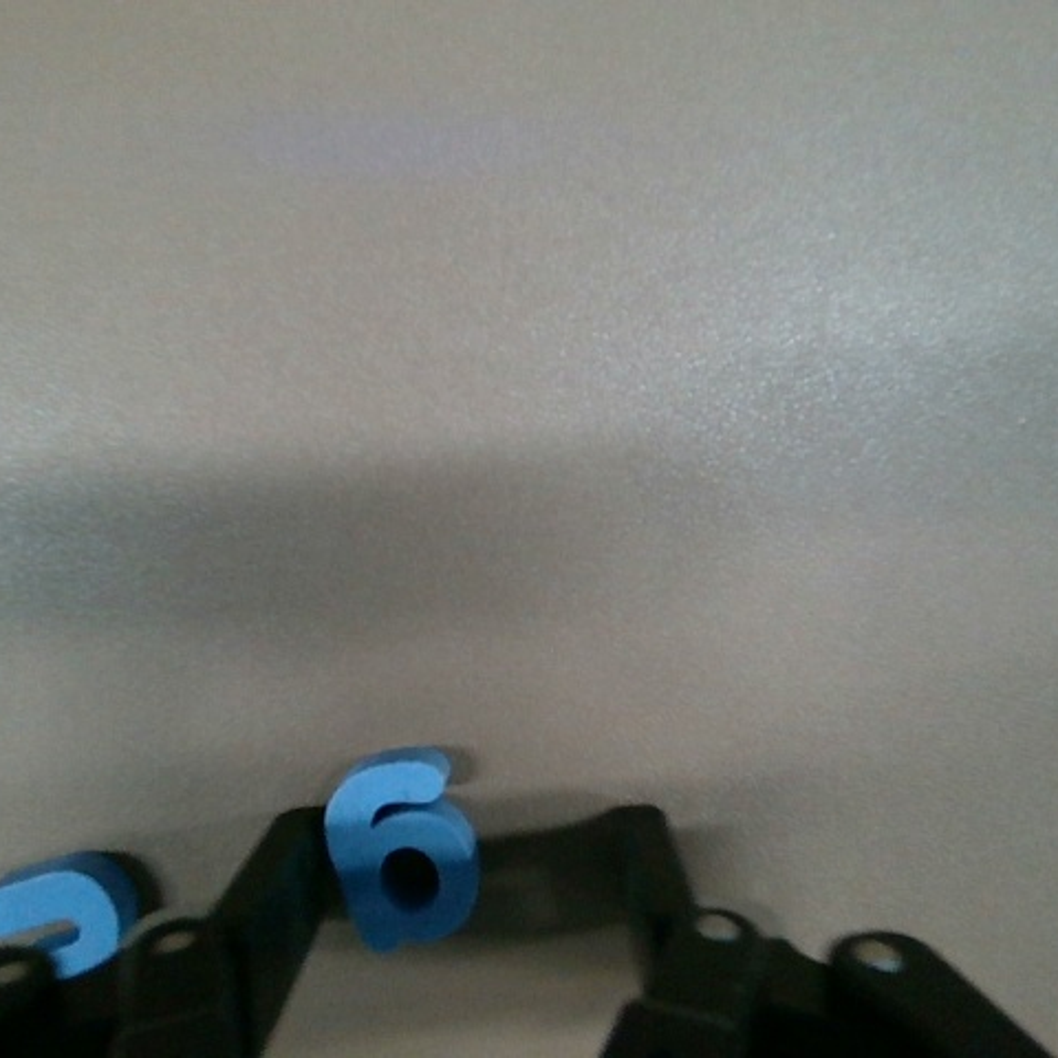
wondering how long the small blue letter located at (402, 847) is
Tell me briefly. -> 0.033 meters, roughly.
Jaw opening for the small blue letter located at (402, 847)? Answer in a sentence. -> I'd estimate 0.024 meters.
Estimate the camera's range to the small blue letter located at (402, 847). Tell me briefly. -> Somewhere near 0.150 meters.
